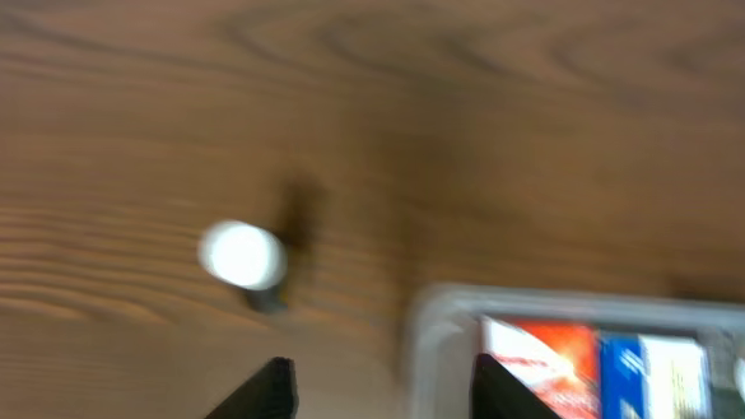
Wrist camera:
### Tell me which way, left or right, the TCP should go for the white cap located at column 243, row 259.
Left, as far as I can tell.

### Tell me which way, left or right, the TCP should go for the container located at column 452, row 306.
Right, as far as I can tell.

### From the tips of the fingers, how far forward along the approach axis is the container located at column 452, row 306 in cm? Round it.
Looks like 18 centimetres.

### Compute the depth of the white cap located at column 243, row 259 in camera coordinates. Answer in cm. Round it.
Maybe 20 centimetres.

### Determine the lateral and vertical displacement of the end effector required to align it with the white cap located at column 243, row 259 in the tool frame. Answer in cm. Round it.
Move the gripper 6 centimetres to the left and 3 centimetres down.

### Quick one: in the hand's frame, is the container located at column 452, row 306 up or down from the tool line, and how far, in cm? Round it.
The up/down move of the end effector in its own frame that lines it up with the container located at column 452, row 306 is 11 centimetres down.

